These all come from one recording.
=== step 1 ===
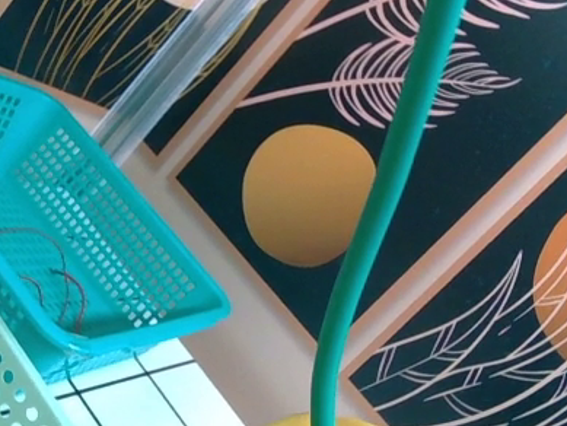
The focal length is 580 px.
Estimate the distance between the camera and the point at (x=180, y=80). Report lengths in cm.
About 79.0 cm
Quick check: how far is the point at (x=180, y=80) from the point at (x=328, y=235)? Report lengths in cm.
About 29.5 cm
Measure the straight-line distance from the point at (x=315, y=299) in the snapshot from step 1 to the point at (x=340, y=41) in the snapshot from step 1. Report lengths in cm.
About 32.0 cm
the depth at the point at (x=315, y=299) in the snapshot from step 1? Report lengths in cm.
About 69.8 cm
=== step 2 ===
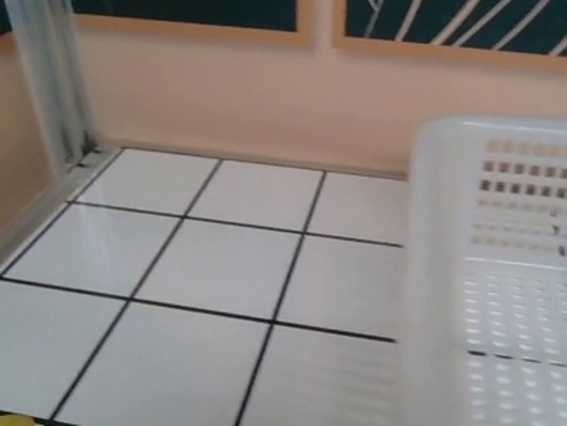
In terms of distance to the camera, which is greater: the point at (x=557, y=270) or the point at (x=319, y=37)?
The point at (x=319, y=37)
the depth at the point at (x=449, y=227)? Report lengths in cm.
About 41.8 cm
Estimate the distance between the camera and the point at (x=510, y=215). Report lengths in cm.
About 41.1 cm
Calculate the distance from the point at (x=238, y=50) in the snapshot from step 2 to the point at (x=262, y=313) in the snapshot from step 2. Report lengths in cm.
About 26.4 cm
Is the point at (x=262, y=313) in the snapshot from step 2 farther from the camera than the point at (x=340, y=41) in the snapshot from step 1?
No
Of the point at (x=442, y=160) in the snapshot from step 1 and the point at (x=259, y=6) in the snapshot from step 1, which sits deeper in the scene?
The point at (x=259, y=6) in the snapshot from step 1
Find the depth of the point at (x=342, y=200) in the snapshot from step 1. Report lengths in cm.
About 69.8 cm
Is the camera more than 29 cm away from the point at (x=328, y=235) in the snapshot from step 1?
Yes
